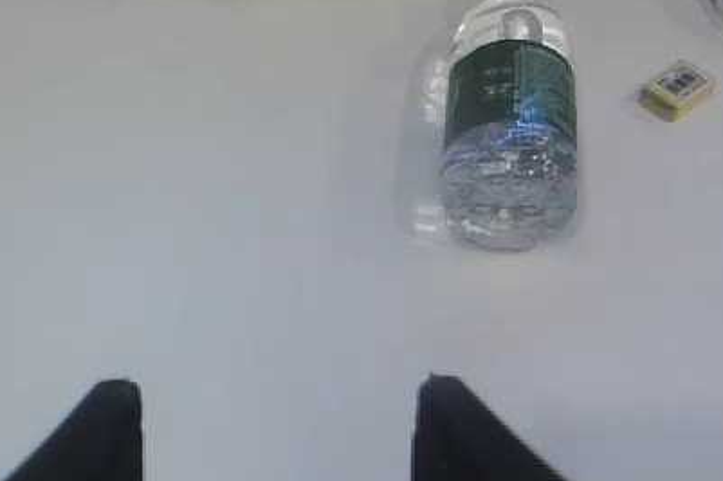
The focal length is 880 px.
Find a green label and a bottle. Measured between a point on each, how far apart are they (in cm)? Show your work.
Green label: pixel (521, 80), depth ≈ 39.9 cm
Bottle: pixel (509, 119), depth ≈ 38.6 cm
Difference across the image ≈ 2.1 cm
Depth difference = 39.9 - 38.6 = 1.3 cm
Total distance = √(difference across the image² + depth difference²) = √(2.1² + 1.3²) = 2.5 cm
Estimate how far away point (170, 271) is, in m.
0.416
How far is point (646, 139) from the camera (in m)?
0.450
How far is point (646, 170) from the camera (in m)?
0.438
